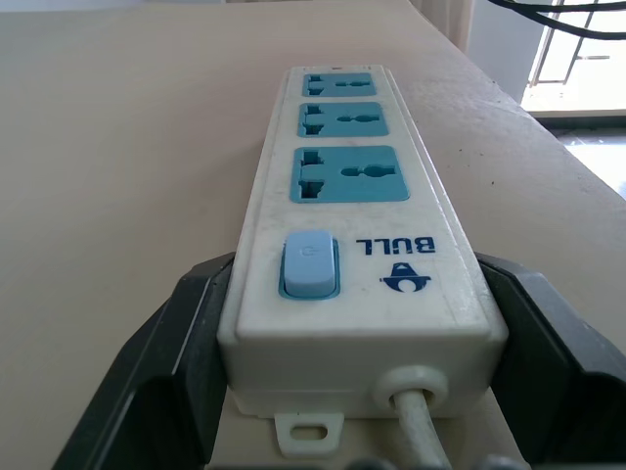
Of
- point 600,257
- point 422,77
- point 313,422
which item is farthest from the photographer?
point 422,77

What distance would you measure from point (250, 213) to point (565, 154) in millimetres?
177

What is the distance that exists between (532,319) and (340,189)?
2.41 inches

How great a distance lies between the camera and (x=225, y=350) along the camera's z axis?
0.246 feet

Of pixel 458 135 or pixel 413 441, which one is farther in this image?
pixel 458 135

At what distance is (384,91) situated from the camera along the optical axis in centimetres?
17.7

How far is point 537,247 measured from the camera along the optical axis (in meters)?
0.143

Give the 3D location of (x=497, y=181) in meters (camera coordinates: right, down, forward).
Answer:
(0.085, -0.026, 0.178)

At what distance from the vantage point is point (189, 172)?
19.0cm

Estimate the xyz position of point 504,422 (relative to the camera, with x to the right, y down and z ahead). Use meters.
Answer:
(0.045, 0.044, 0.091)

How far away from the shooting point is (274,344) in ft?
0.243

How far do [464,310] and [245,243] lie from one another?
0.171ft

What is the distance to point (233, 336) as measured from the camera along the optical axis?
74 mm

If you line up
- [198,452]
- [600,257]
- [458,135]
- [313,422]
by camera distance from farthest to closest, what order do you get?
[458,135] → [600,257] → [313,422] → [198,452]

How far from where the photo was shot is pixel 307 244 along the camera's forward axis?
87 millimetres

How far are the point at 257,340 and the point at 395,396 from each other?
1.26 inches

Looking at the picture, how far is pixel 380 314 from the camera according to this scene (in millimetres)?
76

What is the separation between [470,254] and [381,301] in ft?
0.086

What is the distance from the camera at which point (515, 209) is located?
0.529 feet

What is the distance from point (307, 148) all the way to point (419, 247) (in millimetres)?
60

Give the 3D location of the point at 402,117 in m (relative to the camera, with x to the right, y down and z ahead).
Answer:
(0.036, -0.048, 0.154)

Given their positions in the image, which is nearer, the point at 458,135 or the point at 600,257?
the point at 600,257
